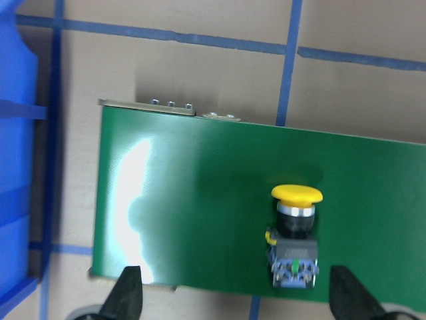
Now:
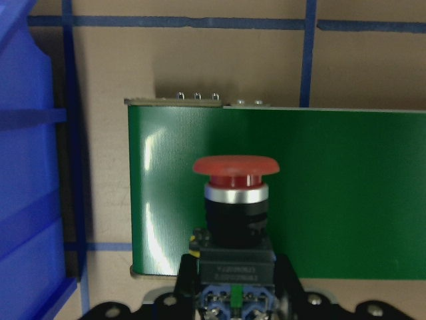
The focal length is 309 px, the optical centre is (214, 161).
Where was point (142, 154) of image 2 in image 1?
[111, 156]
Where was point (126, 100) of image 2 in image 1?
[100, 100]
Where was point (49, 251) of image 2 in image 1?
[10, 247]
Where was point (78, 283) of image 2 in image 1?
[38, 284]
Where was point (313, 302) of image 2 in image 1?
on the gripper
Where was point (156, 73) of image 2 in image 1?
[138, 81]
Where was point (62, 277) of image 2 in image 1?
[22, 277]
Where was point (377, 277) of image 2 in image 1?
hidden
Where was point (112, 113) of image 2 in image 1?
[91, 115]
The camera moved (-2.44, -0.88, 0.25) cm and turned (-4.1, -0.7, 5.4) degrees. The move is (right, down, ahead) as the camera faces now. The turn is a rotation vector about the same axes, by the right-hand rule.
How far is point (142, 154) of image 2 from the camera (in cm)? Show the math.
In image 1: (111, 156)
Lens distortion: small
Corrected for the turn = (111, 156) rotated by (4.1, 0.7, -5.4) degrees = (114, 143)
Shift in x = 114 - 142 = -28 px
Pixels from centre = 114 - 214 = -100 px
Depth = (focal length × move right - pixels from centre × move ahead) / shift = (309 × (-2.44) - (-100) × 0.25) / (-28) = (-753.96 - (-25)) / (-28) = -728.96 / (-28) = 26.0 cm
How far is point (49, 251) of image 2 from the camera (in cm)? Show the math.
In image 1: (10, 247)
Lens distortion: small
Corrected for the turn = (10, 247) rotated by (4.1, 0.7, -5.4) degrees = (27, 241)
Shift in x = 27 - 49 = -22 px
Pixels from centre = 27 - 214 = -187 px
Depth = (focal length × move right - pixels from centre × move ahead) / shift = (309 × (-2.44) - (-187) × 0.25) / (-22) = (-753.96 - (-46.75)) / (-22) = -707.21 / (-22) = 32.1 cm
